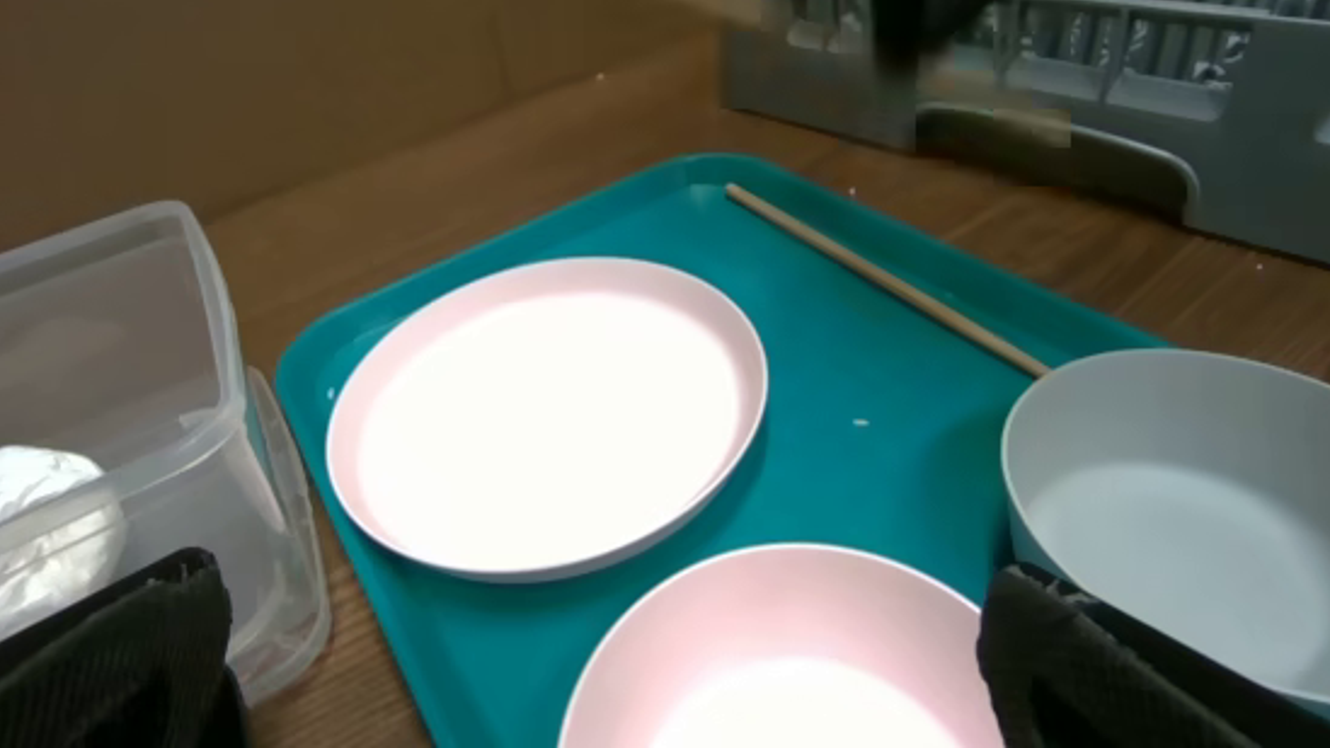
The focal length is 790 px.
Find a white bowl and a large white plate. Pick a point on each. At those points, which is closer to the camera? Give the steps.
White bowl: pixel (1200, 507), depth ≈ 26.1 cm
Large white plate: pixel (551, 410), depth ≈ 34.6 cm
Depths: 26.1 < 34.6
Closer: white bowl
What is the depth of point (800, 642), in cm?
22.7
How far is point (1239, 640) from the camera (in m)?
0.227
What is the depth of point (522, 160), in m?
0.569
